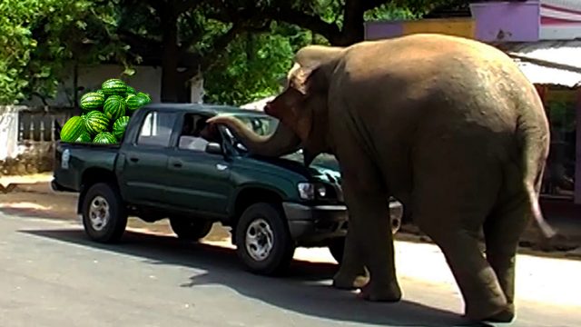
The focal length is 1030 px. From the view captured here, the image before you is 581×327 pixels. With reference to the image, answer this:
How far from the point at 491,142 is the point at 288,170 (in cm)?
297

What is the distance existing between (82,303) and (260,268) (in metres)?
2.52

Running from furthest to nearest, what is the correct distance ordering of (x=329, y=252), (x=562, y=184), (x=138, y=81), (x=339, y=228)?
(x=138, y=81) → (x=562, y=184) → (x=329, y=252) → (x=339, y=228)

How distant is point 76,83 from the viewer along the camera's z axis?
29.0 meters

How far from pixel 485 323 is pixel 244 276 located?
3175 mm

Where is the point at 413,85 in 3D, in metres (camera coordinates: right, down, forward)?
(1.12, -0.71, 9.42)

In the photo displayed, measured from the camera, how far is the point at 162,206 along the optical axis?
12719 mm

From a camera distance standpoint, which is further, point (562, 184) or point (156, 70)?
point (156, 70)

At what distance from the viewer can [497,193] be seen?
9.17 meters

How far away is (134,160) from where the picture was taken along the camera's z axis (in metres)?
13.1

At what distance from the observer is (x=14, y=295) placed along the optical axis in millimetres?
9789

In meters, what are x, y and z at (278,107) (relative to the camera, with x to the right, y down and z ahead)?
(-0.13, -0.60, 11.17)

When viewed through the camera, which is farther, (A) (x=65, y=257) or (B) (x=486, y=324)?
(A) (x=65, y=257)

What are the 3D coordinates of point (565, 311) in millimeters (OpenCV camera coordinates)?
(2763, 1484, 10383)

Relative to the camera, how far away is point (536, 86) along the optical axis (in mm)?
14969

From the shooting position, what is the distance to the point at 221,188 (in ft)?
39.0

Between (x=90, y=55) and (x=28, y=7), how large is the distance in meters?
3.01

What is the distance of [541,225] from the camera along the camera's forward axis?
8.98m

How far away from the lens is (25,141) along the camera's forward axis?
86.4 ft

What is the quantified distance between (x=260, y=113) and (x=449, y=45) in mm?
4009

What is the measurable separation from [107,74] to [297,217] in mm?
19661

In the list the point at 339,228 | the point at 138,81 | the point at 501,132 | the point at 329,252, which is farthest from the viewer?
the point at 138,81

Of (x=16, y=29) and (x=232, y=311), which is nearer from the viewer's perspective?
(x=232, y=311)
